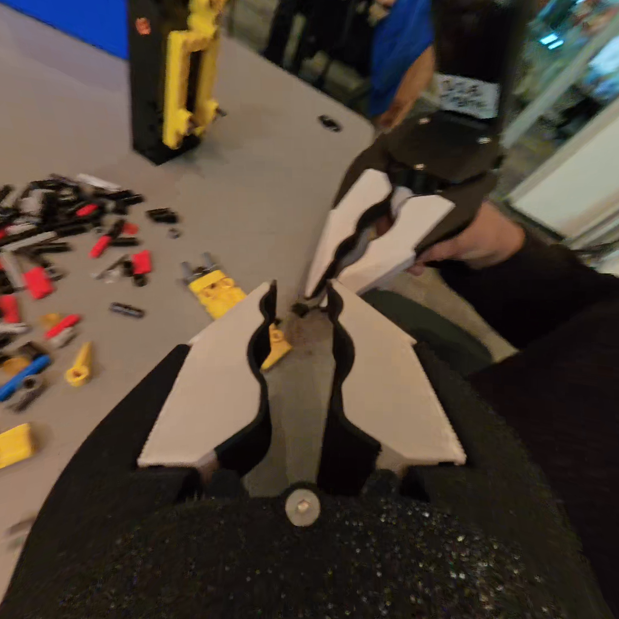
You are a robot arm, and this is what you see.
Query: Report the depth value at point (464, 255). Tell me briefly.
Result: It's 27.3 cm away.
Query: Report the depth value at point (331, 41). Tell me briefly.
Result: It's 147.9 cm away.
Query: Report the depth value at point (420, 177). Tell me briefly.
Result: It's 20.4 cm away.
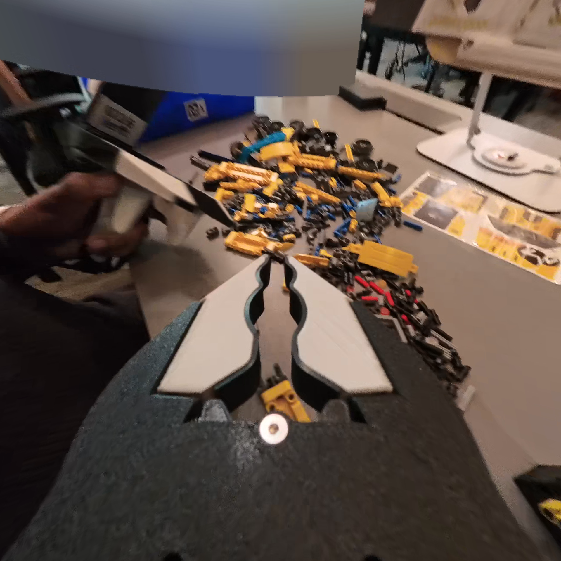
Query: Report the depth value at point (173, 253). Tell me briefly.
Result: It's 27.3 cm away.
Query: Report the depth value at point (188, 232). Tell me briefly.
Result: It's 22.1 cm away.
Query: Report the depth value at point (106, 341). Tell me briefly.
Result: It's 24.9 cm away.
